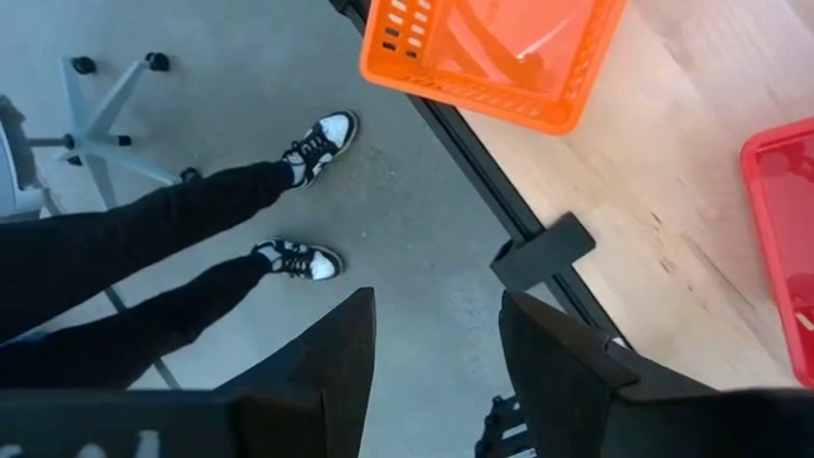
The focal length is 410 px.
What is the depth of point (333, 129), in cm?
112.4
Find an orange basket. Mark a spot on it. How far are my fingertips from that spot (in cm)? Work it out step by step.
Where the fingertips would meet: pixel (443, 301), depth ≈ 10.9 cm
Orange basket: pixel (499, 57), depth ≈ 23.8 cm
Ahead = object depth - fingertip depth = 23.8 - 10.9 = 12.9 cm
Right of the fingertips ≈ 4.5 cm
Down from the fingertips ≈ -12.0 cm
Total distance = √(ahead² + right² + down²) = √(12.9² + 4.5² + (-12.0)²) = 18.2 cm
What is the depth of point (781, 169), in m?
0.202
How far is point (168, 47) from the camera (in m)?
1.325
